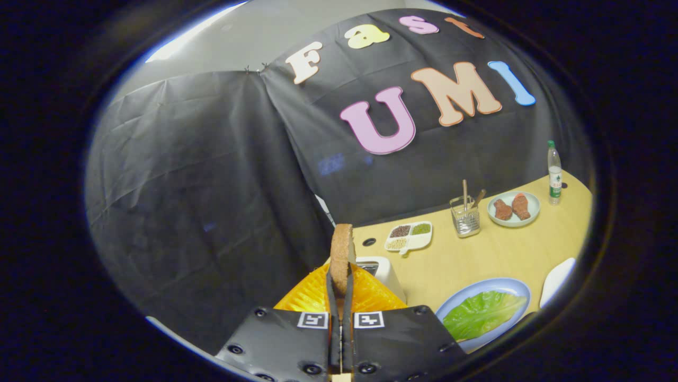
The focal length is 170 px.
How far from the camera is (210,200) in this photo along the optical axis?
54.2 centimetres

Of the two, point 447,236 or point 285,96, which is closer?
point 447,236

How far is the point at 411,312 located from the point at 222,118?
976 millimetres

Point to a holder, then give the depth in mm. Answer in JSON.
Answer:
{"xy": [466, 217], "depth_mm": 422}

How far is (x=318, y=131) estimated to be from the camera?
2.786 ft

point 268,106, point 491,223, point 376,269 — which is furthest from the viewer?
point 268,106

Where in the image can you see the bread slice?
(341, 255)

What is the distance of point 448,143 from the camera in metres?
0.629

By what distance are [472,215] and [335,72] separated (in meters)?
0.957

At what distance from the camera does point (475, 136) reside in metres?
0.555

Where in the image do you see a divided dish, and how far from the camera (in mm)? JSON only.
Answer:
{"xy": [410, 235], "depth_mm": 565}

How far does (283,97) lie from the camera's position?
821 mm

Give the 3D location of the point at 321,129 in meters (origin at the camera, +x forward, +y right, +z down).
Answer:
(0.842, -0.121, -0.412)

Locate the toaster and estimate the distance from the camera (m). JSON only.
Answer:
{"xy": [382, 269], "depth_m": 0.246}

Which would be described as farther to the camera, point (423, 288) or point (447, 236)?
point (447, 236)

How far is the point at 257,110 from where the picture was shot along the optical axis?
758mm

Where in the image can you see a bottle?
(554,172)

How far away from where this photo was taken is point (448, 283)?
1.000 ft

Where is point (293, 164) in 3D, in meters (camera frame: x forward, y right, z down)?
(0.870, -0.268, -0.202)

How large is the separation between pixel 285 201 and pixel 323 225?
11.01 inches

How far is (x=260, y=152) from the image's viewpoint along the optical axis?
75.2 cm

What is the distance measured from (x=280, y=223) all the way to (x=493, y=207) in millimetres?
890

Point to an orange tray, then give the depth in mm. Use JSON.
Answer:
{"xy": [306, 297], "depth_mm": 85}
